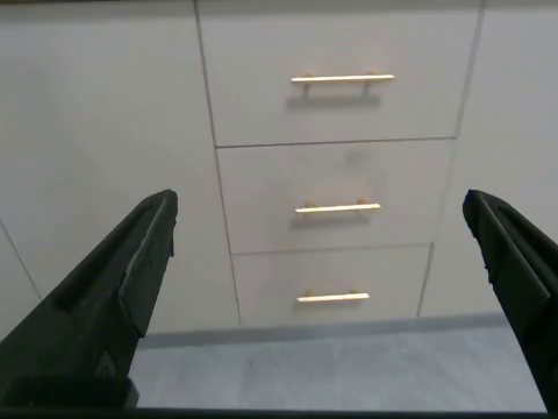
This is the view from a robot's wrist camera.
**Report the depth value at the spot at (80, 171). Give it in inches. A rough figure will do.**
26

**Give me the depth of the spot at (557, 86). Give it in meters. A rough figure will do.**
0.60

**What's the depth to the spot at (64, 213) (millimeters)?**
711

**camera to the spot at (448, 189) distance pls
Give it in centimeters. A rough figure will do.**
70

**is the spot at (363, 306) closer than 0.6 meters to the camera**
nope

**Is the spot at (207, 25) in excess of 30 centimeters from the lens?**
yep

